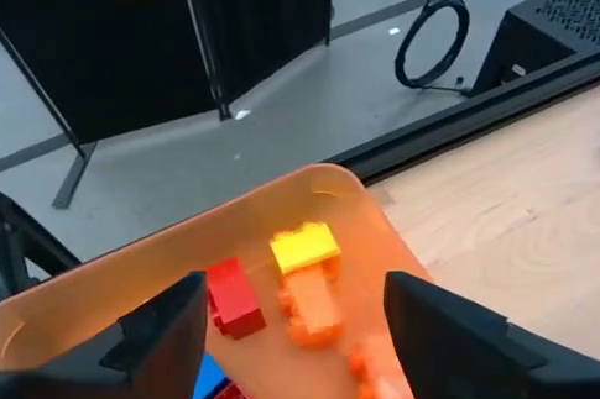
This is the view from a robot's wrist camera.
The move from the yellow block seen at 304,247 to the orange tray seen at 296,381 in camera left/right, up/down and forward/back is 0.4 centimetres to the left, 6.8 centimetres down and 0.1 centimetres back.
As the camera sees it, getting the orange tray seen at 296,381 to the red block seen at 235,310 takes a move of 3.0 centimetres to the left, 3.7 centimetres up and 0.7 centimetres back.
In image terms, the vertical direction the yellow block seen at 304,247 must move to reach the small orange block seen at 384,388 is down.
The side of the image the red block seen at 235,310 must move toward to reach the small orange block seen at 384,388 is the right.
